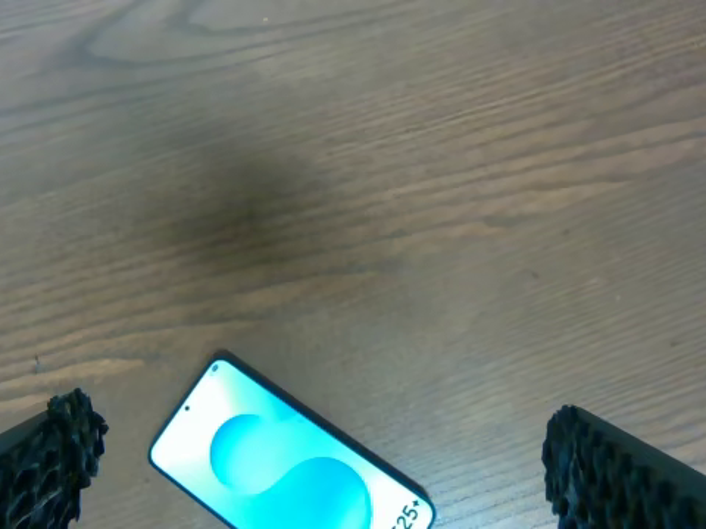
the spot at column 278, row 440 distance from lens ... 27.5cm
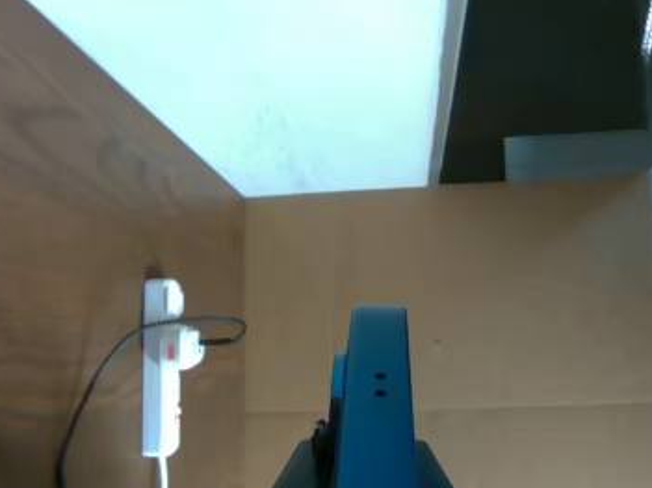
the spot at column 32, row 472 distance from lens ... 50.2cm
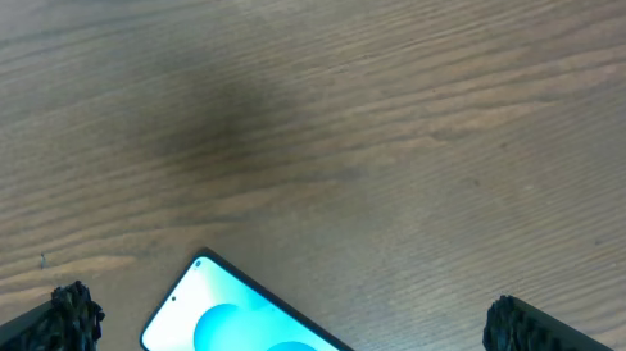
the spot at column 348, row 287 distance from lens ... 29.4cm
